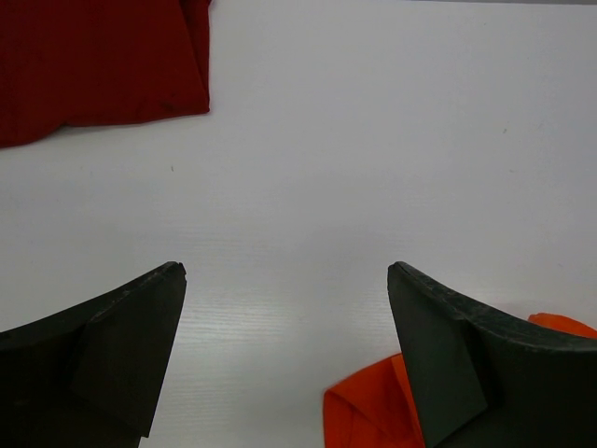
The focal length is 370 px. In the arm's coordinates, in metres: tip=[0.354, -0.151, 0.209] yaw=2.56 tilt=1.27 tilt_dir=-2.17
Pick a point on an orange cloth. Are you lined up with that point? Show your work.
Orange cloth: pixel (369, 411)
Going straight down, the gripper lands at: (284, 326)
Error right in the picture ≈ 0.073 m
Error up in the picture ≈ -0.069 m
Picture right, in the arm's axes = (cos(yaw), sin(yaw)) = (cos(2.56), sin(2.56)) = (-0.836, 0.549)
Picture up, in the arm's axes = (-sin(yaw), cos(yaw)) = (-0.549, -0.836)
Move = error right * picture right + error up * picture up = 0.073 * (-0.836, 0.549) + (-0.069) * (-0.549, -0.836) = (-0.023, 0.098) m
Target = tip + move = (0.354, -0.151) + (-0.023, 0.098) = (0.331, -0.053) m
Length of the move = sqrt((-0.023)^2 + 0.098^2) = 0.101 m
Lined up (within 0.02 m)? 0.101 >= 0.02, so no
